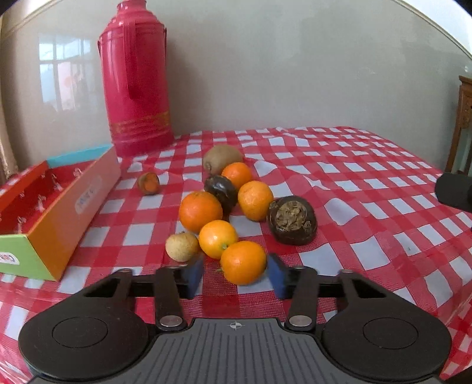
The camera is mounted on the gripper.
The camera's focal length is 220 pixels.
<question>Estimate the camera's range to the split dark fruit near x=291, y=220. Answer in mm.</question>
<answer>179 millimeters</answer>
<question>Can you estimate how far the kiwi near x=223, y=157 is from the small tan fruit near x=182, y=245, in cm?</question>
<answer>15.9 centimeters</answer>
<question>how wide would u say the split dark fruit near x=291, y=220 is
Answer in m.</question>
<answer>0.043 meters</answer>
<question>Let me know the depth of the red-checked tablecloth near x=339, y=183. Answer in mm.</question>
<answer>289 millimeters</answer>
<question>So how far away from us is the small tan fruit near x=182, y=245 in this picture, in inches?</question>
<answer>6.7 inches</answer>
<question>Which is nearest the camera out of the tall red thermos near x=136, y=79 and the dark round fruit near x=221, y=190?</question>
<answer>The dark round fruit</answer>
